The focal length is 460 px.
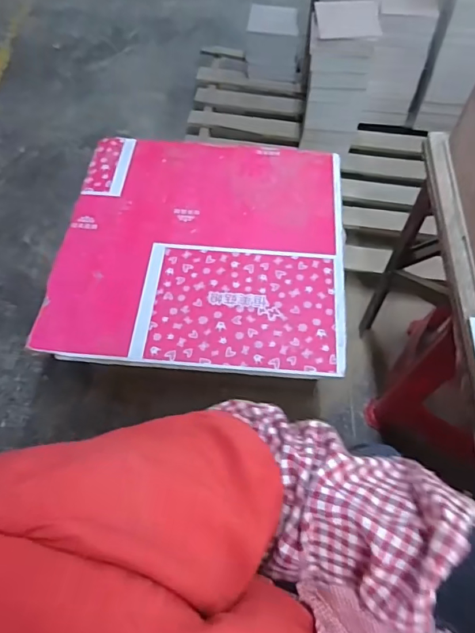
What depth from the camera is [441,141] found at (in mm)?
794

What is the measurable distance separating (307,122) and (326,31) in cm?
30.4

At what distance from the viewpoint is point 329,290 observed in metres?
0.95

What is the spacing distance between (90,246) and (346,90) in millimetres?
993

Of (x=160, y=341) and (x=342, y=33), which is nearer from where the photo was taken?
(x=160, y=341)

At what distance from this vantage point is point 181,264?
0.99 metres

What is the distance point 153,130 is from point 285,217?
1.18 metres

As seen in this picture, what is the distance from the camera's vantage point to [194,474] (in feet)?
0.74

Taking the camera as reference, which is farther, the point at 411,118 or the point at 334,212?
the point at 411,118

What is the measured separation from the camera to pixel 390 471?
0.31m

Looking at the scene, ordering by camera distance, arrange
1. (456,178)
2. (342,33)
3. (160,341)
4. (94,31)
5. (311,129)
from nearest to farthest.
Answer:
(456,178)
(160,341)
(342,33)
(311,129)
(94,31)

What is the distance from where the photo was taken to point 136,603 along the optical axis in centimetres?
14.2

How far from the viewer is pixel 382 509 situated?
27.5 cm

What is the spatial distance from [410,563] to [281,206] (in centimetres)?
90.8

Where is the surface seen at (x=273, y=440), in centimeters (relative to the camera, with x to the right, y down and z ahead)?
(2.4, 8.3, 31.0)

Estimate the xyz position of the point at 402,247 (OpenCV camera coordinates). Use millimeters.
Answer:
(370, -154, 1020)

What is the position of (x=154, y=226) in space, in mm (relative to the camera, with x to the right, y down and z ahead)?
(-189, -206, 1049)

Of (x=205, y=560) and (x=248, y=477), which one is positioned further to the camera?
(x=248, y=477)

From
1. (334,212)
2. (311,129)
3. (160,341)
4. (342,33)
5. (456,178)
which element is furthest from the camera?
(311,129)

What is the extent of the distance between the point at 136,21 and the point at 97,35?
0.26 m

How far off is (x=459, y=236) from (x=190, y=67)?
1.89m

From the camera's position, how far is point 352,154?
1.62 meters

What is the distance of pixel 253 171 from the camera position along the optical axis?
110.9 cm
